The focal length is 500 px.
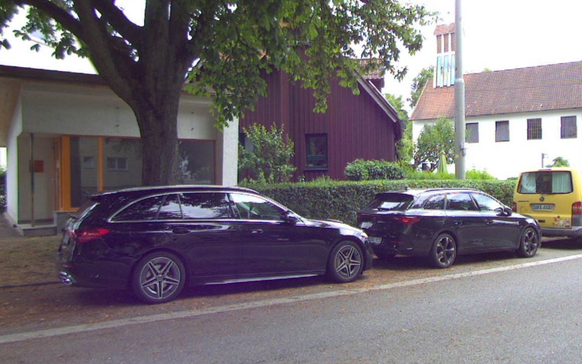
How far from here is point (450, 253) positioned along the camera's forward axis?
9.15 metres

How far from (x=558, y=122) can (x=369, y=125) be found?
40262mm

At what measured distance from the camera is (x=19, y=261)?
8.28 metres

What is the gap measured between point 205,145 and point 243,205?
8.30 m

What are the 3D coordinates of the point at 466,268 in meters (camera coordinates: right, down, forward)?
(3.07, 1.45, 8.56)

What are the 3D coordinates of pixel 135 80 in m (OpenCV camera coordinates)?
(-2.82, -1.77, 9.22)

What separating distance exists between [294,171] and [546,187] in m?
9.35

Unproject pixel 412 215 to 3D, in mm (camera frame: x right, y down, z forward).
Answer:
(2200, 578, 8876)

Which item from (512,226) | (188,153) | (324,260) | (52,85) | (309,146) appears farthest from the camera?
(309,146)

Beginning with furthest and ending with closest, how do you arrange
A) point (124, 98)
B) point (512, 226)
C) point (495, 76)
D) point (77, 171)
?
point (495, 76) → point (77, 171) → point (512, 226) → point (124, 98)

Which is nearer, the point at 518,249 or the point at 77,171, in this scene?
the point at 518,249

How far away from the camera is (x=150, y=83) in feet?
30.1

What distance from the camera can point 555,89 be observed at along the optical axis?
51.5 meters

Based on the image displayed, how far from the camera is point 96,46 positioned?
8670 millimetres

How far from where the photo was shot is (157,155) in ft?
30.3

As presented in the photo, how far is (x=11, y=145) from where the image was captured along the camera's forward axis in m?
14.7

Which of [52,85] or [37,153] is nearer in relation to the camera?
[52,85]

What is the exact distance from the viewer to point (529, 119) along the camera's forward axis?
62461 millimetres

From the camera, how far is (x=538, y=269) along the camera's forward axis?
8.50 m

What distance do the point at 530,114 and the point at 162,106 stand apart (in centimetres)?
5145

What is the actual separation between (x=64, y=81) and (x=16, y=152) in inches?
109

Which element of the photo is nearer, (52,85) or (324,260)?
(324,260)

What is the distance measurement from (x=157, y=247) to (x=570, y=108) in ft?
176
